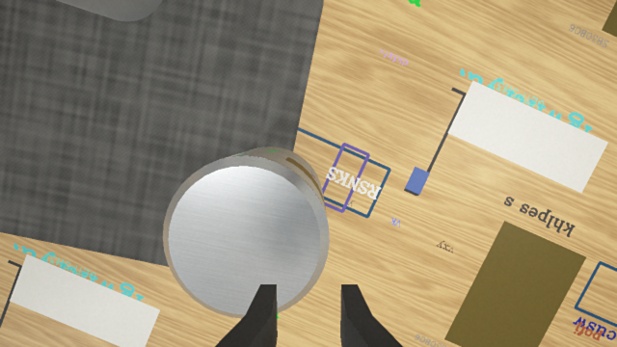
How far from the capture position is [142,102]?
26.9 centimetres

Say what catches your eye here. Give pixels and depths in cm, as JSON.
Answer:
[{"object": "can", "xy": [248, 230], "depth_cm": 16.6}]

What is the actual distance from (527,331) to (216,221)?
0.837 feet

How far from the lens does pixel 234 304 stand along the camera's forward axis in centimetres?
16.9

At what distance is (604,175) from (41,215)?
1.328 ft

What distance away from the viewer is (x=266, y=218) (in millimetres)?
165

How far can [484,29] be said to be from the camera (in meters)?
0.262

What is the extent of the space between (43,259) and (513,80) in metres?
0.361

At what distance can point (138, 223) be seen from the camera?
0.913 ft

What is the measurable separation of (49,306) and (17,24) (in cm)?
20.3

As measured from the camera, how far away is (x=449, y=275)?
0.282 m

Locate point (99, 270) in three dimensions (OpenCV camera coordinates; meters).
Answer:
(-0.154, 0.072, 0.284)

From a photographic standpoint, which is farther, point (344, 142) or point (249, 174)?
point (344, 142)

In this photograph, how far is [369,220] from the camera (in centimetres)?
27.8

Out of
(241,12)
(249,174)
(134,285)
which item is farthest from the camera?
(134,285)

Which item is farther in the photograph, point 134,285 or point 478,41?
point 134,285

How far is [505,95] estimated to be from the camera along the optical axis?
26.7 cm

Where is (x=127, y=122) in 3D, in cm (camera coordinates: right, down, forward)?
(-12.7, -3.6, 27.1)
